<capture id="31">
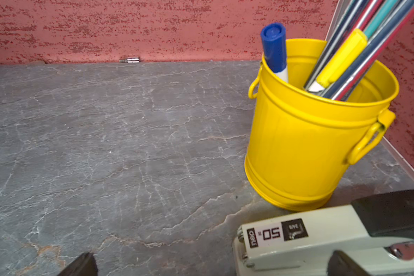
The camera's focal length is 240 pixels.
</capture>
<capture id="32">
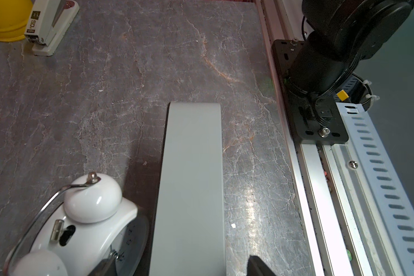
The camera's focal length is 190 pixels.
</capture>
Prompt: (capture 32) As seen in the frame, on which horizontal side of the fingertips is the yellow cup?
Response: left

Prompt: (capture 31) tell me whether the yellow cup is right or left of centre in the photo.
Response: right

